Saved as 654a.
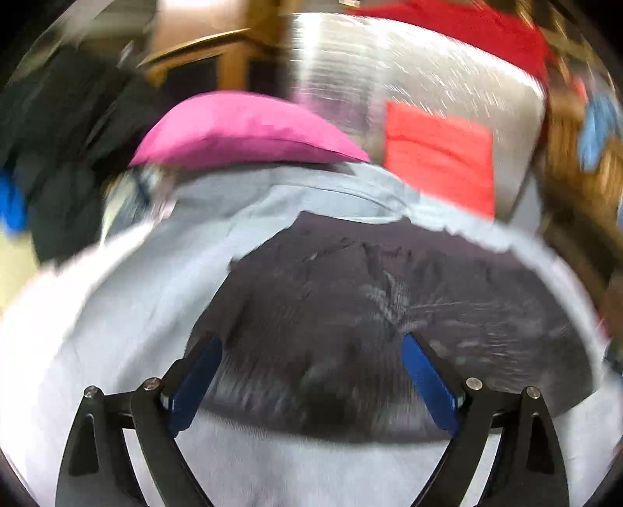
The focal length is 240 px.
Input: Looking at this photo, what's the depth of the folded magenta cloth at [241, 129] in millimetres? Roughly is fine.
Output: The depth is 308 mm.
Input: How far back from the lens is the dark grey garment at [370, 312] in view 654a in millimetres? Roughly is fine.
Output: That's 207 mm.
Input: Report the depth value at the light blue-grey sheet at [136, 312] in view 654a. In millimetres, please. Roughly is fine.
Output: The depth is 213 mm.
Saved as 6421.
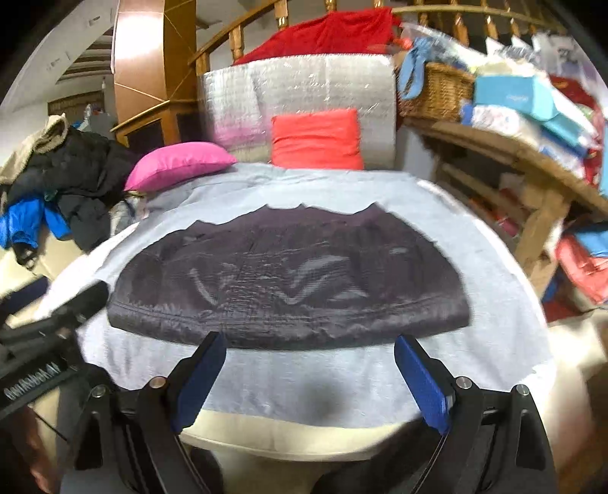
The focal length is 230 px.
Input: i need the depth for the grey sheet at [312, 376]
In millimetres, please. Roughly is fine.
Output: 237 mm.
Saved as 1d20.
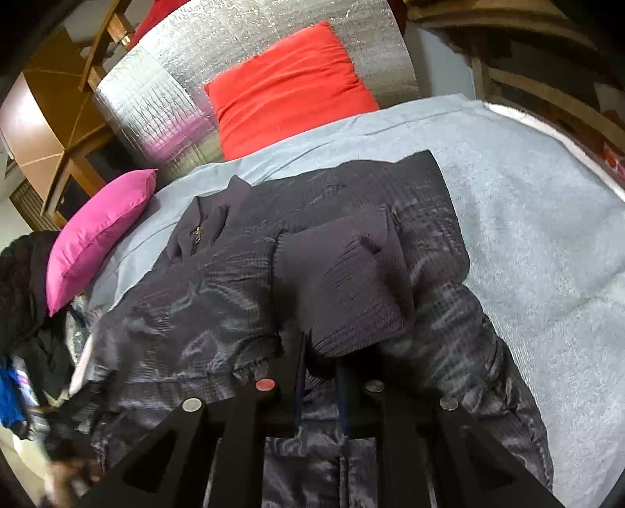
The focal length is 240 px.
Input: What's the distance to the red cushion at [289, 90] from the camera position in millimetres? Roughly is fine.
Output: Somewhere near 433 mm.
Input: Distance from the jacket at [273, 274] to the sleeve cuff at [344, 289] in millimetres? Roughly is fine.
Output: Approximately 58 mm.
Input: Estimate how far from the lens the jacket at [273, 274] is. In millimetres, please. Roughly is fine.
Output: The depth is 164 mm.
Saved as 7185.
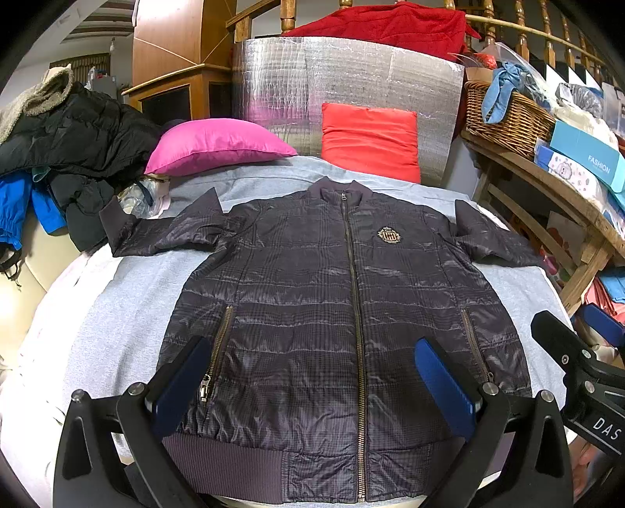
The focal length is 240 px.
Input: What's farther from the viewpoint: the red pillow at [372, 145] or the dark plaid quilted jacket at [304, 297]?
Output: My answer is the red pillow.
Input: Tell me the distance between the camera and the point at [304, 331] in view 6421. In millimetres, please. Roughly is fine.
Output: Somewhere near 234 mm.
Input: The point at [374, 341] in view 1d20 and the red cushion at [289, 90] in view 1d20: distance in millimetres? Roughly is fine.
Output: My estimate is 571 mm.
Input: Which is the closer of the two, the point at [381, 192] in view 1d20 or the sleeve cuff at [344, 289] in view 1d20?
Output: I'd say the sleeve cuff at [344, 289] in view 1d20.
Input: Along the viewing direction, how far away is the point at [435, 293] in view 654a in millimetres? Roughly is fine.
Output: The point at [435, 293] in view 654a sits about 243 mm away.
